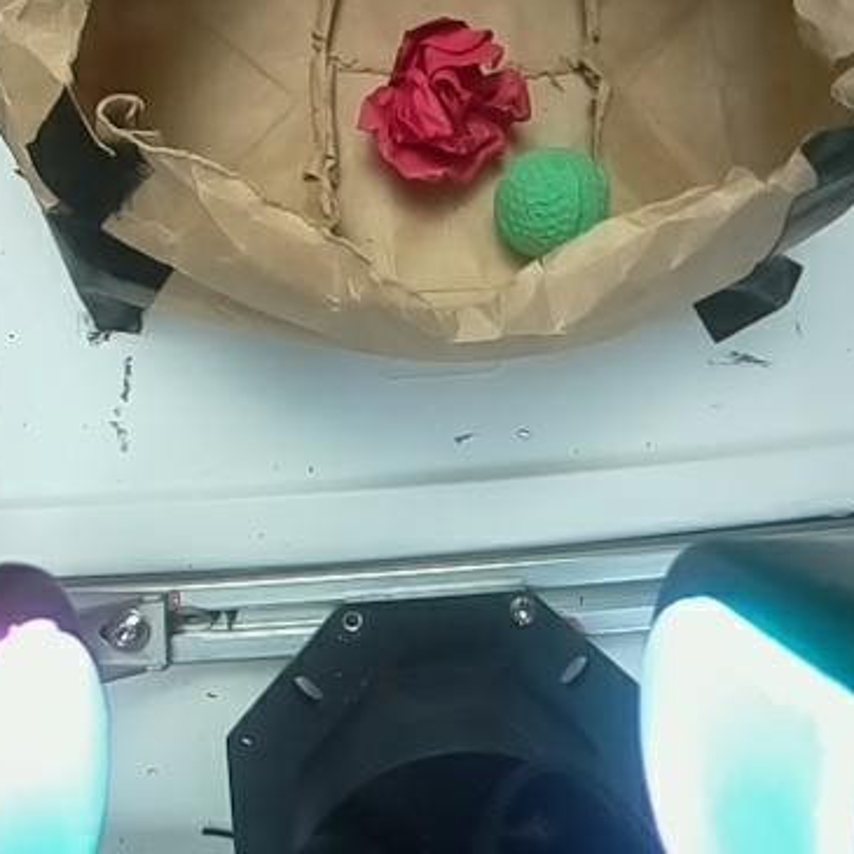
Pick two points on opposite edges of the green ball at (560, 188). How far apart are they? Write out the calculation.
Actual size ≈ 3.9 cm
Opposite edges: (497, 225), (597, 168)
Size in the image = √((597 − 497)² + (225 − 168)²) = 115 px
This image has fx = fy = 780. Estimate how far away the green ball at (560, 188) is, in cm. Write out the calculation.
Depth = focal length × actual size / size in the image = 780 × 3.9 / 115 = 26.5 cm
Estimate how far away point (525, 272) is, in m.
0.170
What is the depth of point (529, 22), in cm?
30.4
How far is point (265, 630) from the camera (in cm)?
28.5
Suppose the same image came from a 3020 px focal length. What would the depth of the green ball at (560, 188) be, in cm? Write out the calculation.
Depth = focal length × actual size / size in the image = 3020 × 3.9 / 115 = 102.4 cm
